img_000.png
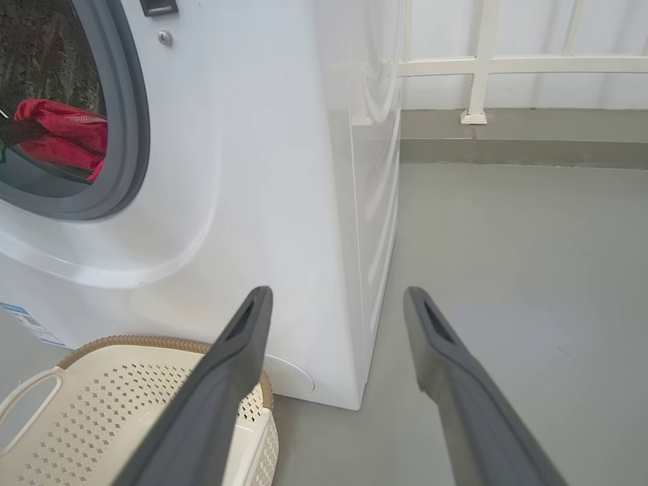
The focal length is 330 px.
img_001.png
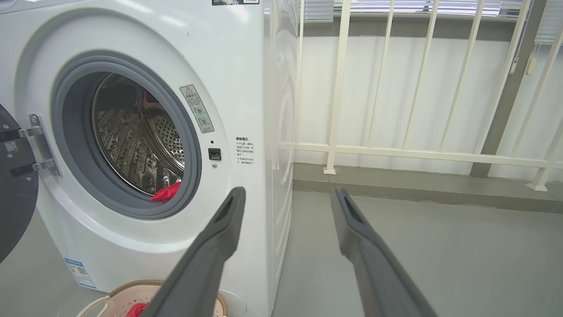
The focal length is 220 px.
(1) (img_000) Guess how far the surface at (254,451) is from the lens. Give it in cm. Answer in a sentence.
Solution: From where the picture was taken, the surface at (254,451) is about 27 centimeters away.
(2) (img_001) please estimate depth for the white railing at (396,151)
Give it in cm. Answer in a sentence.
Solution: The distance from the camera to the white railing at (396,151) is 109 centimeters.
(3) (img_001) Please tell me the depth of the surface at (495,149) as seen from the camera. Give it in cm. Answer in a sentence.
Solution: In camera coordinates, the surface at (495,149) has a depth of 108 centimeters.
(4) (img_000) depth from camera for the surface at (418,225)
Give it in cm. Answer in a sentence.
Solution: The range from the camera to the surface at (418,225) is 69 centimeters.
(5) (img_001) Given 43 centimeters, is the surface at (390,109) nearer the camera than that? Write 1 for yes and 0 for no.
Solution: 0
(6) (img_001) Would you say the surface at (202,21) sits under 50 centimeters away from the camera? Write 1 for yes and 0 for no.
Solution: 1
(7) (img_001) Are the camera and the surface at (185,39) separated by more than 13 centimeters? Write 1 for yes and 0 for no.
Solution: 1
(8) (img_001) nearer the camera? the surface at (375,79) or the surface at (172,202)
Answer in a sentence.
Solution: In the depth comparison of the surface at (375,79) and the surface at (172,202), the closer one is the surface at (172,202).
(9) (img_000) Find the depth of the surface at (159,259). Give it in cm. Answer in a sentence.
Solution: The camera sees the surface at (159,259) at a depth of 32 centimeters.
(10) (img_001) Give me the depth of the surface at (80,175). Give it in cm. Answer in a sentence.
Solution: Along the camera's viewing axis, the surface at (80,175) is 45 centimeters out.
